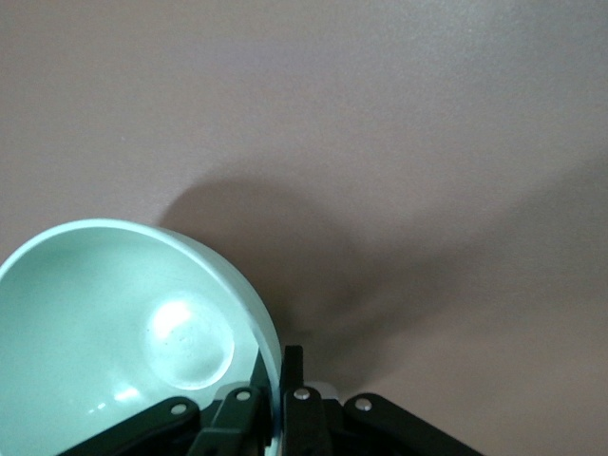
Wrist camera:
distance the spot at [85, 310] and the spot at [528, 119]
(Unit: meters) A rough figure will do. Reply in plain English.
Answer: Straight-line distance, the spot at [85, 310] to the spot at [528, 119]: 0.21 meters.
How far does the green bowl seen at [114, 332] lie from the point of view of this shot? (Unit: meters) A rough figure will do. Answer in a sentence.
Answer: Along the camera's viewing axis, the green bowl seen at [114, 332] is 0.18 meters out.
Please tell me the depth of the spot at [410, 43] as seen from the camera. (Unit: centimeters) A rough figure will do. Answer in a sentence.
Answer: Looking through the camera, the spot at [410, 43] is about 15 centimeters away.
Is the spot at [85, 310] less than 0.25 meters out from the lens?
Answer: Yes.
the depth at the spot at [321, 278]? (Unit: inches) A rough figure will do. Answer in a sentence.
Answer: The distance between the lens and the spot at [321, 278] is 7 inches.
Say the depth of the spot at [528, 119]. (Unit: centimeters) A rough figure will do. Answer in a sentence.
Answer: The spot at [528, 119] appears at a camera distance of 15 centimeters.
